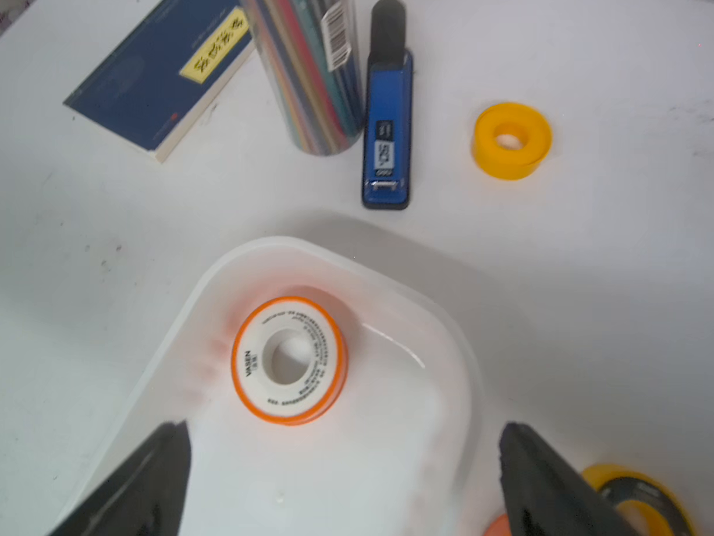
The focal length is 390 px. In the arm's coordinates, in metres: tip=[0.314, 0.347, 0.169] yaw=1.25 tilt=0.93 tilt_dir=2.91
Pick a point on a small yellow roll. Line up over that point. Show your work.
Small yellow roll: pixel (515, 120)
Where the gripper would land: (368, 435)
Gap right in the picture: about 0.121 m
Gap up in the picture: about 0.204 m
Picture right, in the arm's axes = (cos(yaw), sin(yaw)) = (cos(1.25), sin(1.25)) = (0.315, 0.949)
Picture up, in the arm's axes = (-sin(yaw), cos(yaw)) = (-0.949, 0.315)
Move = gap right * picture right + gap up * picture up = 0.121 * (0.315, 0.949) + 0.204 * (-0.949, 0.315) = (-0.155, 0.179) m
Goal = tip + move = (0.314, 0.347) + (-0.155, 0.179) = (0.159, 0.526) m
Length of the move = sqrt((-0.155)^2 + 0.179^2) = 0.237 m
Already lined up (within 0.02 m)? 0.237 >= 0.02, so no
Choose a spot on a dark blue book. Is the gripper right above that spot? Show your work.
Dark blue book: pixel (151, 88)
Where the gripper would land: (368, 435)
Gap right in the picture: about -0.200 m
Gap up in the picture: about 0.275 m
Picture right, in the arm's axes = (cos(yaw), sin(yaw)) = (cos(1.25), sin(1.25)) = (0.315, 0.949)
Picture up, in the arm's axes = (-sin(yaw), cos(yaw)) = (-0.949, 0.315)
Move = gap right * picture right + gap up * picture up = -0.200 * (0.315, 0.949) + 0.275 * (-0.949, 0.315) = (-0.324, -0.103) m
Goal = tip + move = (0.314, 0.347) + (-0.324, -0.103) = (-0.010, 0.244) m
Length of the move = sqrt((-0.324)^2 + (-0.103)^2) = 0.340 m
Lined up (within 0.02 m)? 0.340 >= 0.02, so no
